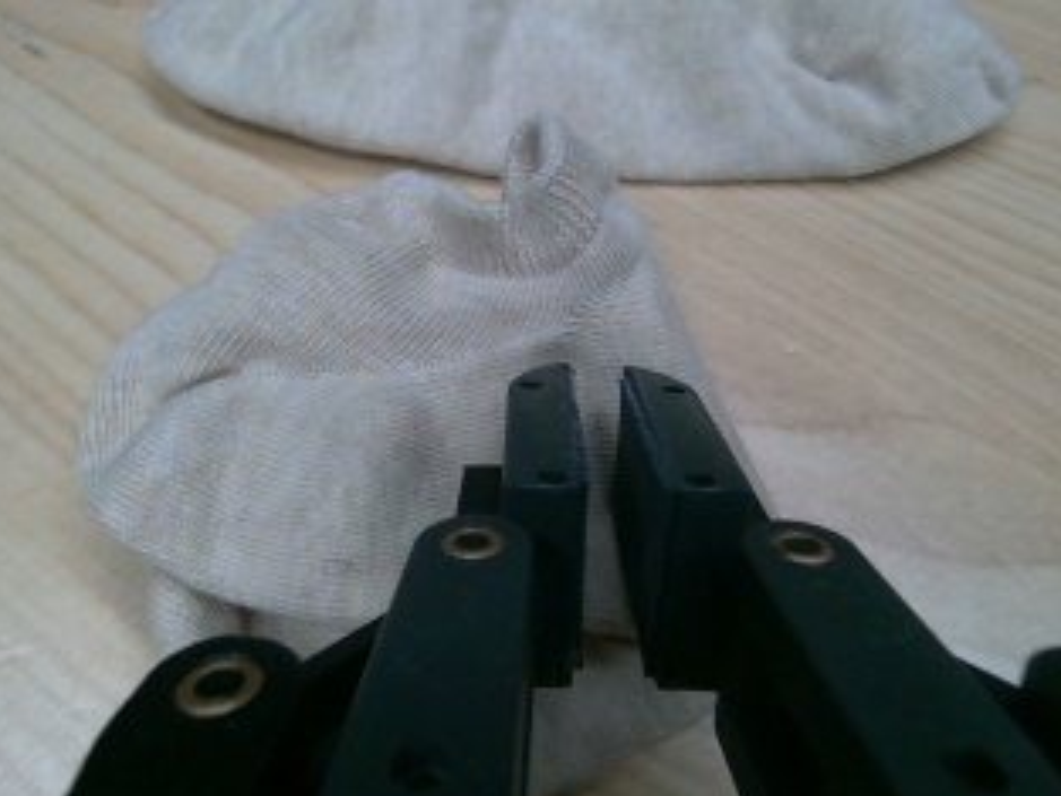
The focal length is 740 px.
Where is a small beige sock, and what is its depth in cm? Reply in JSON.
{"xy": [754, 89], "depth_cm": 14.9}
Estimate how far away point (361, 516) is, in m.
0.09
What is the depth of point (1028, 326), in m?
0.13
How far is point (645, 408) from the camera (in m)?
0.09
